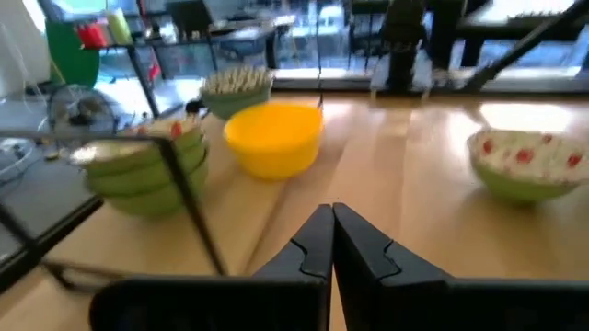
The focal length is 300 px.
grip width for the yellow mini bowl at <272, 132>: 105mm
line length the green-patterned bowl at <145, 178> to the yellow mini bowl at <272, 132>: 182mm
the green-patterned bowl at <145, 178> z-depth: 252mm
